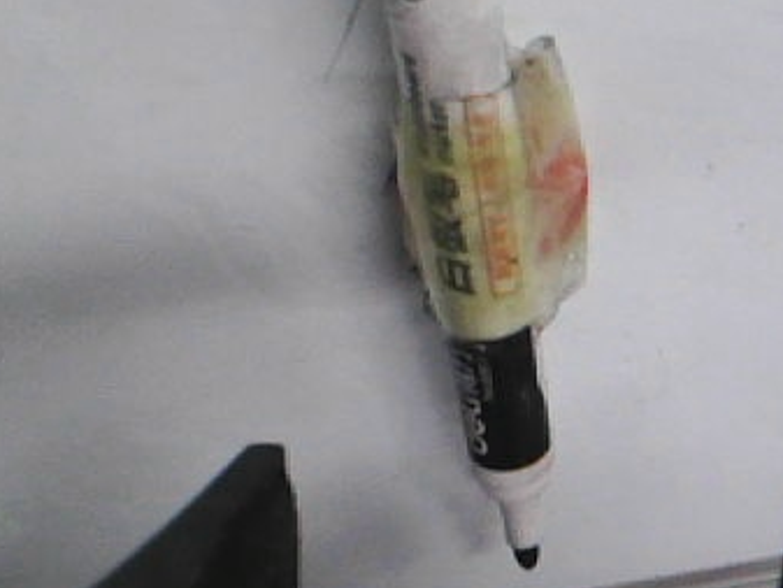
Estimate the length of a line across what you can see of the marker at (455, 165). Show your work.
Actual span ≈ 1.9 cm
Edges: (401, 173), (525, 157)
Span in pixels = √((525 − 401)² + (173 − 157)²) = 125 px
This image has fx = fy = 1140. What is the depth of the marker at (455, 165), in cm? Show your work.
Distance from the camera = focal length × actual span / span in pixels = 1140 × 1.9 / 125 = 17.3 cm
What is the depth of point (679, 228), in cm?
20.5
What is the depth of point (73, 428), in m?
0.206
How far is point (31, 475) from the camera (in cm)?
21.0
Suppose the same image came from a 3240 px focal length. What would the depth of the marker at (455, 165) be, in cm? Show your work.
Distance from the camera = focal length × actual span / span in pixels = 3240 × 1.9 / 125 = 49.2 cm
